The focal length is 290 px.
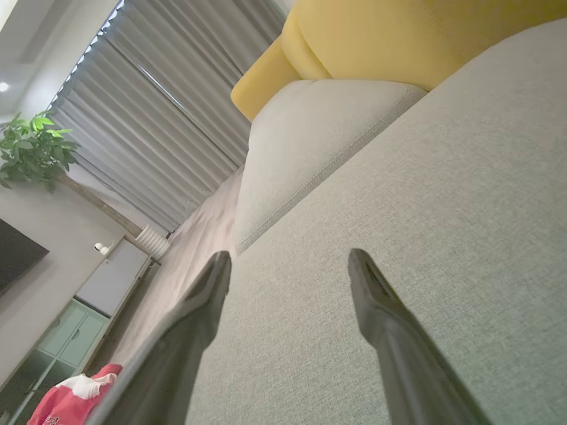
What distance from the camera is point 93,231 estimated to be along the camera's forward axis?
10.550 feet

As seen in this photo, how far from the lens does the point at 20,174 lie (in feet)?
9.485

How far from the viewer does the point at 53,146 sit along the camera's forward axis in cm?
293.7

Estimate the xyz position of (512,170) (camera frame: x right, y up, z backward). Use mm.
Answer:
(166, 30, -209)

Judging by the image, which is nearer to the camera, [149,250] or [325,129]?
[325,129]

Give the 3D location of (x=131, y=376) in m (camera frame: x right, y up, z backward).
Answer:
(-0.032, -0.035, -0.059)

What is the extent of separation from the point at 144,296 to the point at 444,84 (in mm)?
2977

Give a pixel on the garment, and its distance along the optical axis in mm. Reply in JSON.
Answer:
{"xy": [69, 401], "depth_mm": 464}

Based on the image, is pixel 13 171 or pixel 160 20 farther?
pixel 160 20

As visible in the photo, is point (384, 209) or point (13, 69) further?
point (13, 69)

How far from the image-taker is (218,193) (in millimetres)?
3706

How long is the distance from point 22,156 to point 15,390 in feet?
7.202

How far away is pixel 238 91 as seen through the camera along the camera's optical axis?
2.800 meters

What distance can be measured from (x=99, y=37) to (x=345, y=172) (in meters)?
4.068

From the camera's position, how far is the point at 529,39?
339 mm

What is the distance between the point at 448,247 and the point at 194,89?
3872 mm

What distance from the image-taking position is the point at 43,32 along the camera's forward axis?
3.080m

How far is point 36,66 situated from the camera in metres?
3.352
